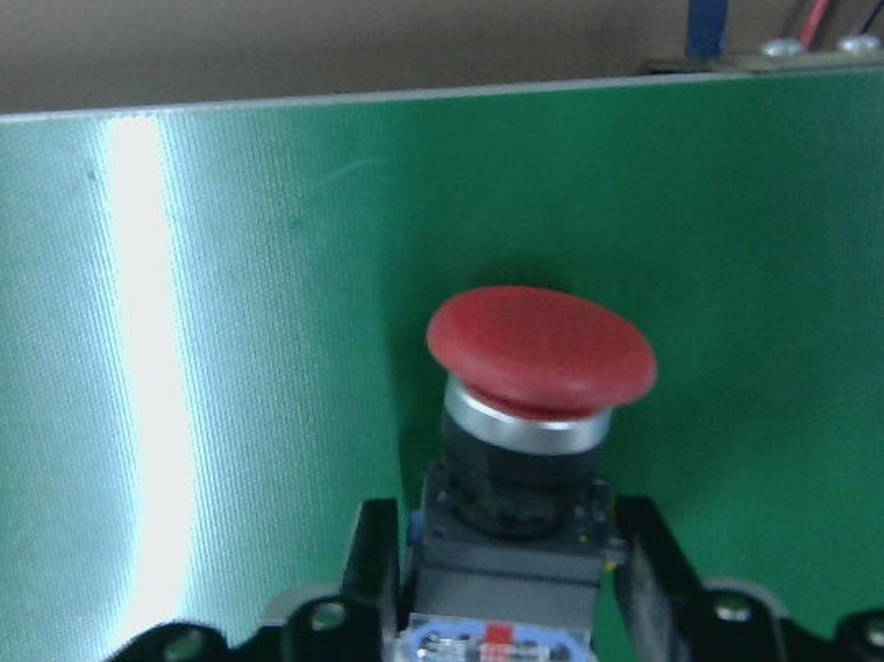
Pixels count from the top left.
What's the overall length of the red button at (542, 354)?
1.5 inches
